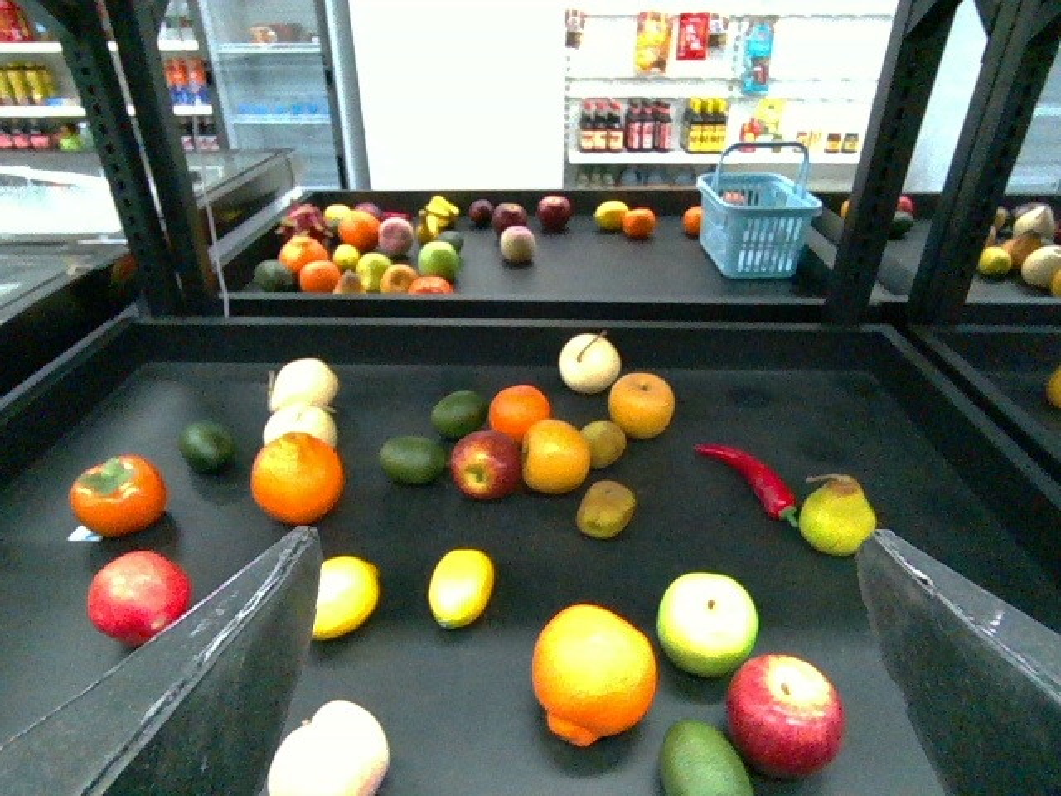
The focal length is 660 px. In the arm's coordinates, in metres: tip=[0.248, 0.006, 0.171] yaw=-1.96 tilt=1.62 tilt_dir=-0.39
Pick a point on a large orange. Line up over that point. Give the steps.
Large orange: at (594, 672)
Spot straight below the gripper: below the image
Offset right in the image ≈ 0.029 m
Offset up in the image ≈ 0.262 m
Image right, in the arm's axes = (cos(yaw), sin(yaw)) = (cos(-1.96), sin(-1.96)) = (-0.379, -0.925)
Image up, in the arm's axes = (-sin(yaw), cos(yaw)) = (0.925, -0.379)
Move = offset right * image right + offset up * image up = 0.029 * (-0.379, -0.925) + 0.262 * (0.925, -0.379) = (0.231, -0.126) m
Goal = tip + move = (0.248, 0.006) + (0.231, -0.126) = (0.479, -0.120) m
Length of the move = sqrt(0.231^2 + (-0.126)^2) = 0.263 m
Lined up already (within 0.02 m)? 0.263 >= 0.02, so no
